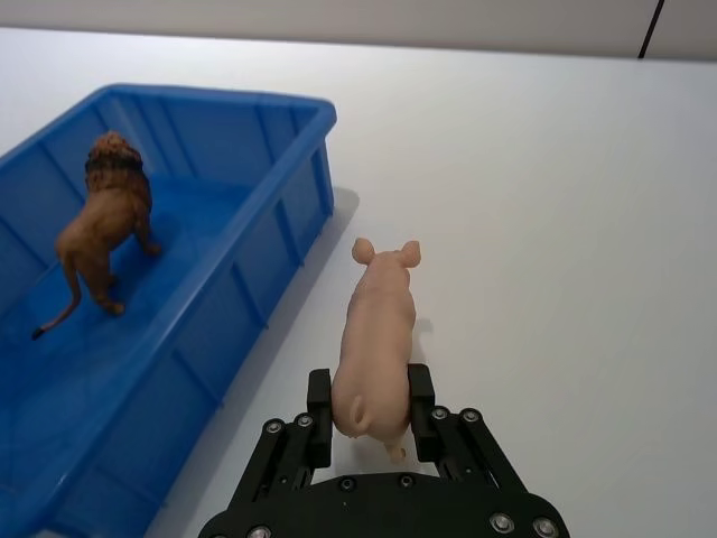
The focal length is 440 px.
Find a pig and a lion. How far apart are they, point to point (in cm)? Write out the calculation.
Pig: pixel (370, 387), depth ~ 15.6 cm
Lion: pixel (115, 212), depth ~ 24.5 cm
Difference in the image plane ~ 15.8 cm
Depth difference = 24.5 - 15.6 = 8.9 cm
Straight-line distance = sqrt(difference in the image plane**2 + depth difference**2) = sqrt(15.8**2 + 8.9**2) = 18.1 cm
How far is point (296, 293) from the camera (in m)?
0.253
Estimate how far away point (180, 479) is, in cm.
19.0
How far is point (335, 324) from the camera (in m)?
0.237
